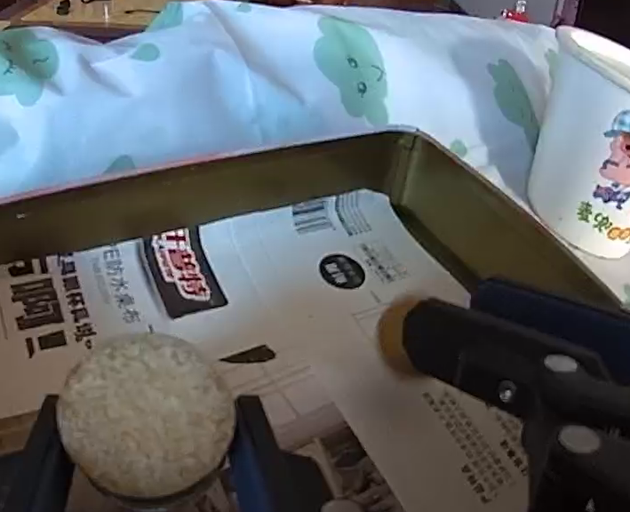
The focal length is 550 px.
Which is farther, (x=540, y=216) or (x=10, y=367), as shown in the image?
(x=540, y=216)

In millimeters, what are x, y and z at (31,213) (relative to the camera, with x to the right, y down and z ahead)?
(-90, -14, 157)

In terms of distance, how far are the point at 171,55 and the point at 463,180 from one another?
13.9 centimetres

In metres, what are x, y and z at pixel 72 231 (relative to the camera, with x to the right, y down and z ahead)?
(-0.082, -0.009, 0.172)

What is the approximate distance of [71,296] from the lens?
0.174 m

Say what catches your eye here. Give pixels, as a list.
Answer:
- lidded white cartoon mug (610, 148)
- small brown round fruit (393, 330)

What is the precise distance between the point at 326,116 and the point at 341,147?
0.060 metres

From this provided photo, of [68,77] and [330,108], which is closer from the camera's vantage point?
[68,77]

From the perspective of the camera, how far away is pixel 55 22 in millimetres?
1340

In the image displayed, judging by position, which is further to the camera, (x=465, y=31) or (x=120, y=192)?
(x=465, y=31)

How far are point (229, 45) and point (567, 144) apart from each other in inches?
6.99

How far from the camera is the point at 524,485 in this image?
0.157 metres

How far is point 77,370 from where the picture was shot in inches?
3.74

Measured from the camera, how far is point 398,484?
15.0 cm

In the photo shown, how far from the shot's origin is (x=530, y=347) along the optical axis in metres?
0.109

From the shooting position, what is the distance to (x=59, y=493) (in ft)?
0.274

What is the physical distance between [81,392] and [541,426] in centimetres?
8.2

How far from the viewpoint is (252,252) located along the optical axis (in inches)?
8.33
